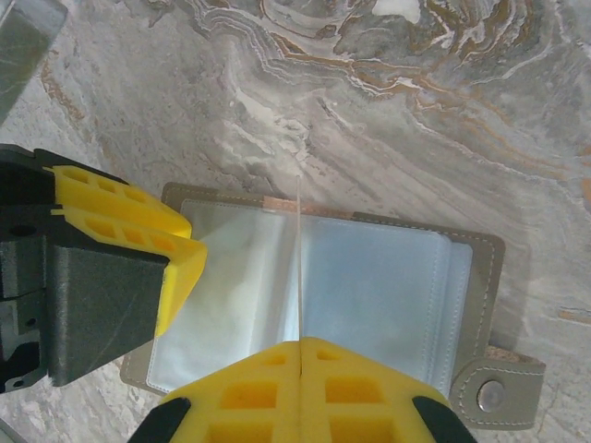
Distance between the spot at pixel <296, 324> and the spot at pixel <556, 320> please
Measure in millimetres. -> 101 mm.
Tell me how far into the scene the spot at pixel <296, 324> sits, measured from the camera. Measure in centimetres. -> 16.0 cm.
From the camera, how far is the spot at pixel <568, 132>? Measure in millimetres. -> 135 mm.
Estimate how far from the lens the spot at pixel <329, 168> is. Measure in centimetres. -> 16.4 cm.
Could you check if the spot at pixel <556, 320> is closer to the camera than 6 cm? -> No.
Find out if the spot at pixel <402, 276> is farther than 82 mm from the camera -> Yes.
